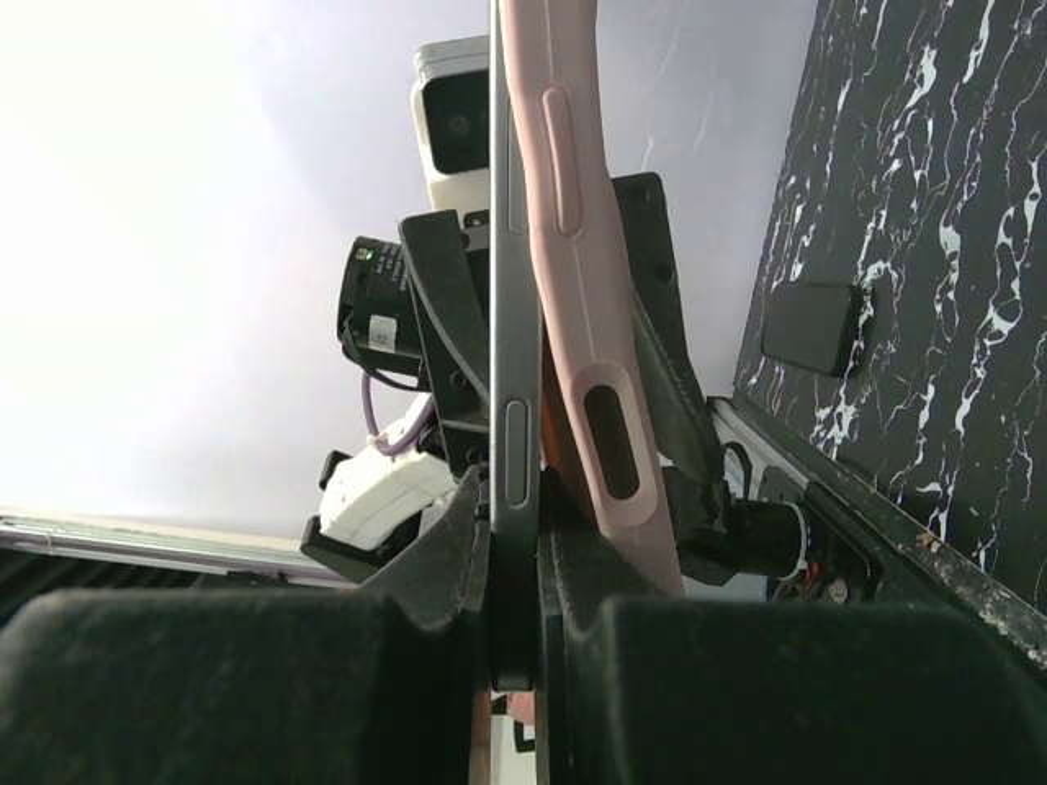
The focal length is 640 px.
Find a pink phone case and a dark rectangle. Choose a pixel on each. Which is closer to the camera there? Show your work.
Pink phone case: pixel (579, 257), depth ≈ 9.3 cm
Dark rectangle: pixel (812, 318), depth ≈ 56.4 cm
Depths: 9.3 < 56.4
Closer to the camera: pink phone case
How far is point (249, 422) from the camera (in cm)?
82.3
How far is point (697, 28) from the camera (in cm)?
70.4
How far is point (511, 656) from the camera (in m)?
0.10
